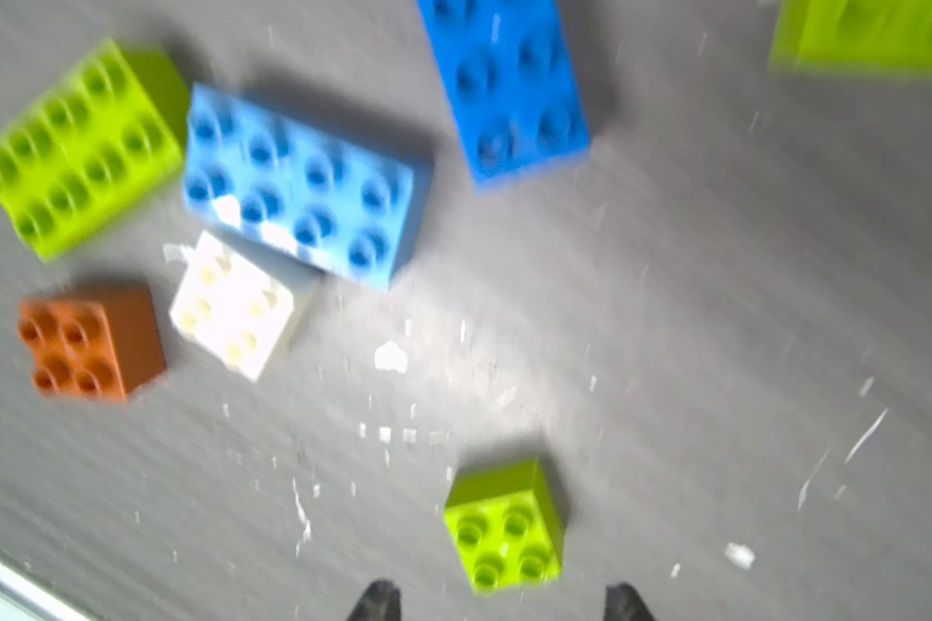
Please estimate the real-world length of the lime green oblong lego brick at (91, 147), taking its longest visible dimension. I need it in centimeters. 7
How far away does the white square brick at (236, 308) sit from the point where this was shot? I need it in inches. 6
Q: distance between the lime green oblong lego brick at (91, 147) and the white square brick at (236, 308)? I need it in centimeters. 6
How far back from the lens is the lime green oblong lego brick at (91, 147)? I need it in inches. 6
